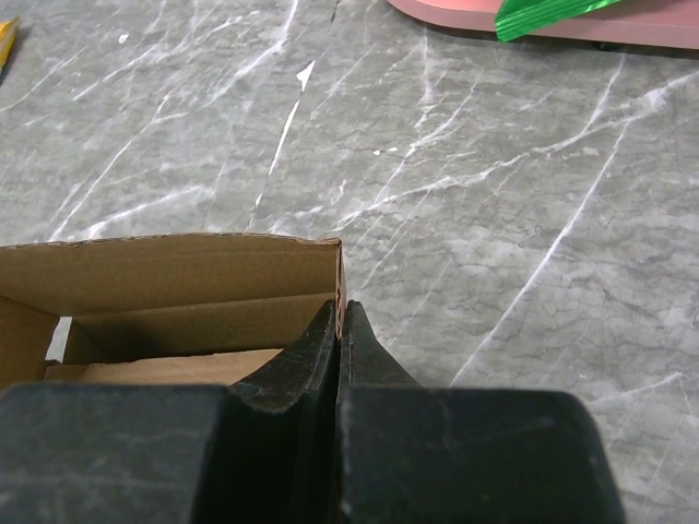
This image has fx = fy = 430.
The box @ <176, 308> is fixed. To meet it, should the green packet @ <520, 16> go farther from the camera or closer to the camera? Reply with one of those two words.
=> Closer.
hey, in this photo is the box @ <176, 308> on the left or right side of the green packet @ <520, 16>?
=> Left.
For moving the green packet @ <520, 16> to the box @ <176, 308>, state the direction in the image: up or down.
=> Down.
